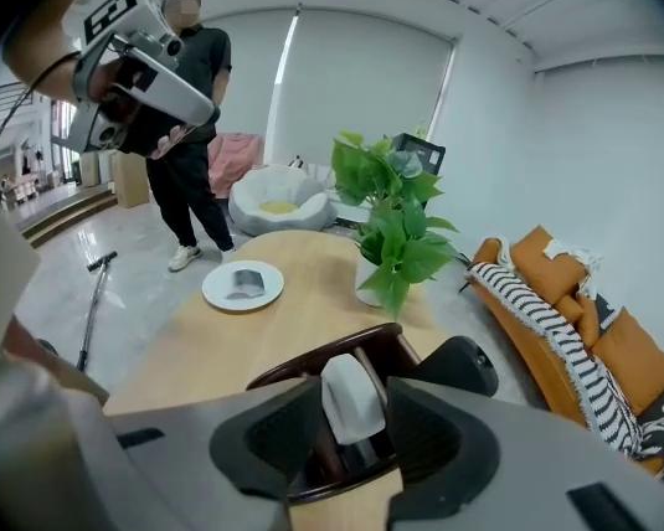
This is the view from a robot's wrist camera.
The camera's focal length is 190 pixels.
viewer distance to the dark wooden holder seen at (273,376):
0.14 meters
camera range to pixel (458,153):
1.63 meters
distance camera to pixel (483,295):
1.10 meters
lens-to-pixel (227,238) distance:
1.19 meters
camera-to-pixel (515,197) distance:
1.46 meters
